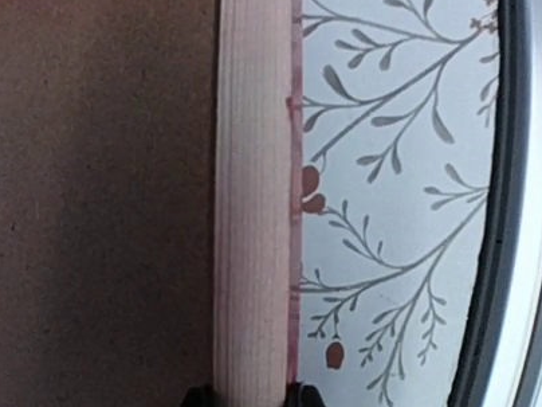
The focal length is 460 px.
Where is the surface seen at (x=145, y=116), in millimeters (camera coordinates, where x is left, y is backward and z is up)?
(31, -108, 21)

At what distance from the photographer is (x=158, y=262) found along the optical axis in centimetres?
10.8

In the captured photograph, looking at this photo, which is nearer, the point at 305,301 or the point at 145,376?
the point at 145,376

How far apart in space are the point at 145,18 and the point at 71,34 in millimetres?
23

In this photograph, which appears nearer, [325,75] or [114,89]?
[114,89]

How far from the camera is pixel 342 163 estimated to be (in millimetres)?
130

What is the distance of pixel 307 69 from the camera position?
0.132 meters

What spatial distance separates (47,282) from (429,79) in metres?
0.125

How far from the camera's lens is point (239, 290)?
0.095 metres

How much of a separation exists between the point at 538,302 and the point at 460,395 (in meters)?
0.037

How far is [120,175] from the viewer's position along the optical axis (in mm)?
110

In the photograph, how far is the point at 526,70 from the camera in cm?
12.3

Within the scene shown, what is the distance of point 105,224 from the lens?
4.38 inches

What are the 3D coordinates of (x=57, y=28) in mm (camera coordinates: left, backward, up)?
(59, -111, 48)

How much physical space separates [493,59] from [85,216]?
0.416 ft

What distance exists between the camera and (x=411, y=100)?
0.420ft

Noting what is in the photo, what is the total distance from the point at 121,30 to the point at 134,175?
3.8 centimetres

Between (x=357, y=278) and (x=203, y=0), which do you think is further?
(x=357, y=278)

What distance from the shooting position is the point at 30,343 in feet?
0.385

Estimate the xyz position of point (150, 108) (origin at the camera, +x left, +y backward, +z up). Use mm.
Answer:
(29, -108, 23)

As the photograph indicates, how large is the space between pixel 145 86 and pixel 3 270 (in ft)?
0.231
